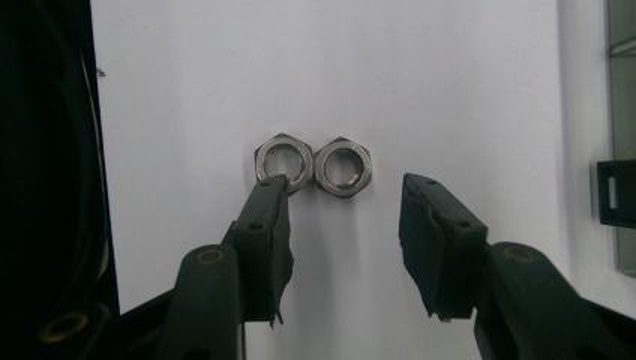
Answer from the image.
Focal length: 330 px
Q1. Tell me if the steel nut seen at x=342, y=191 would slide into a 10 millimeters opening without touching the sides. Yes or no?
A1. No.

